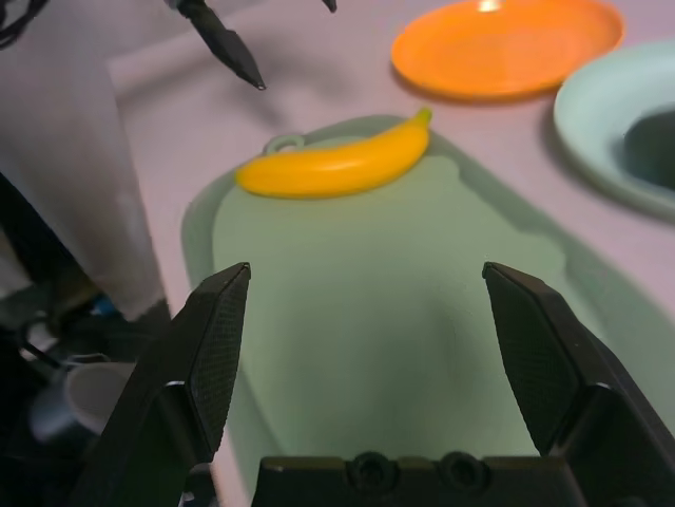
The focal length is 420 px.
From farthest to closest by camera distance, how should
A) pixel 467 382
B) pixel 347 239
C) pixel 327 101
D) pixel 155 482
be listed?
pixel 327 101
pixel 347 239
pixel 467 382
pixel 155 482

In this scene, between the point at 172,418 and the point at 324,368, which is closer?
the point at 172,418

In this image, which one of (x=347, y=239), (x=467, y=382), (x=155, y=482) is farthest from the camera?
(x=347, y=239)

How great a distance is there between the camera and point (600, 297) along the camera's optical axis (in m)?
0.21

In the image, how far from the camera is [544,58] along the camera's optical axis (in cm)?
35.8

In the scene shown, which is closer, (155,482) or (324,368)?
(155,482)

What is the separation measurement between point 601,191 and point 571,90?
0.09 metres

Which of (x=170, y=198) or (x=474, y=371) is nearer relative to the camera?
(x=474, y=371)

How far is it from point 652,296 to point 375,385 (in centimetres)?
14.4

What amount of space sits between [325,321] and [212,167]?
20.6cm

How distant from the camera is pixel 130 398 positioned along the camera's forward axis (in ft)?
0.25

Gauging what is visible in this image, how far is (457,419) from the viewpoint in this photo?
0.19m

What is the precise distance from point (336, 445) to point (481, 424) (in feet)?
0.21

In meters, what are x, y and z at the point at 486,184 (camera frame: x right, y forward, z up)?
(0.104, 0.279, 0.046)

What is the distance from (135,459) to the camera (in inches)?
2.69

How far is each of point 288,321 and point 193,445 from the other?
0.501 ft

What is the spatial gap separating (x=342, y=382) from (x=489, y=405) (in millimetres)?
70

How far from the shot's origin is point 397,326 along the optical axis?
223mm

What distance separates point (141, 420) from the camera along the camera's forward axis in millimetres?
72

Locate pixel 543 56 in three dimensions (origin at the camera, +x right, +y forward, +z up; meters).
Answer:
(0.186, 0.361, 0.173)

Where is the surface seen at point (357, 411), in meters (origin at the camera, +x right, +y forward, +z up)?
(0.012, 0.198, -0.076)

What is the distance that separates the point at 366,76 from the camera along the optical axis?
1.385 feet

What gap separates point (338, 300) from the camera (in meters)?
0.24
